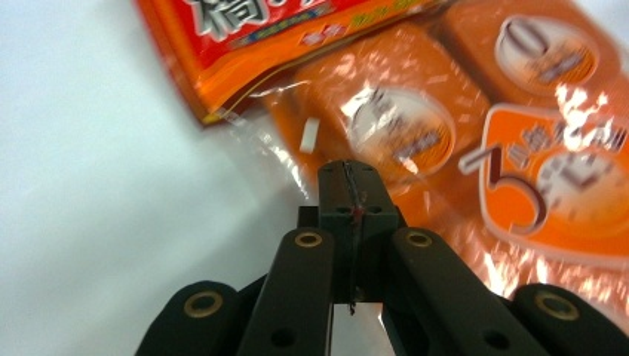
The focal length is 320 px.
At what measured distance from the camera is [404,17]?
13.0 centimetres

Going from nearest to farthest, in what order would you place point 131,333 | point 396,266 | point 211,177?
point 396,266
point 131,333
point 211,177

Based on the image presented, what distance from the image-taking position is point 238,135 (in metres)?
0.130

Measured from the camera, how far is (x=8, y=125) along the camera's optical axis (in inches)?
4.99

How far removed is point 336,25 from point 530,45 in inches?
2.96

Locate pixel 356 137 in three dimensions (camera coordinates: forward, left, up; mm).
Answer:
(102, -13, 13)

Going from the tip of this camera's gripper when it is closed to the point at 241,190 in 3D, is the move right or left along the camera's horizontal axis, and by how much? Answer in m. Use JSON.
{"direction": "left", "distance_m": 0.037}

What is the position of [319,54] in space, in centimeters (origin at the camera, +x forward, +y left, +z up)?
(12.5, -0.2, 4.8)

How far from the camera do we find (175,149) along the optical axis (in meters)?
0.126

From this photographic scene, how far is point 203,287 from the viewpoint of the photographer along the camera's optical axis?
6.0 centimetres

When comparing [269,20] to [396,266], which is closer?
[396,266]

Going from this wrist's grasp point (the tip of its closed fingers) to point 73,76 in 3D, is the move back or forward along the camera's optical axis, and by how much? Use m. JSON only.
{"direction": "forward", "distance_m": 0.023}

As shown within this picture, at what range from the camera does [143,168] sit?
0.404ft

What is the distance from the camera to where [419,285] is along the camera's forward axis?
0.057m

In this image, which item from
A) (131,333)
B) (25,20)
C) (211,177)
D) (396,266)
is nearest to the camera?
(396,266)

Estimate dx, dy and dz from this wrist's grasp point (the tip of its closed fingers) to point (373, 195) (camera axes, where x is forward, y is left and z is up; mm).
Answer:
(-31, -5, 3)

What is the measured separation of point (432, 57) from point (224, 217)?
0.098 meters

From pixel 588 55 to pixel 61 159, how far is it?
20.4 cm

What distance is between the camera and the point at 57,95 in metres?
0.133

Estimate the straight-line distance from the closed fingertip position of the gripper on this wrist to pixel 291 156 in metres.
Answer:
0.028

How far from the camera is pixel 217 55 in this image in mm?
128

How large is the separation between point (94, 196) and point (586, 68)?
188 mm

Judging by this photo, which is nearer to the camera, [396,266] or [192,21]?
[396,266]

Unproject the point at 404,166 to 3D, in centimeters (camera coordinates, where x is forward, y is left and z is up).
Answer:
(10.4, -2.9, 0.4)

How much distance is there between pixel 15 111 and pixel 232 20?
0.095m

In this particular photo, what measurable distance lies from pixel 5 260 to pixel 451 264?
140mm

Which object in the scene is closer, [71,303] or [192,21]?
[71,303]
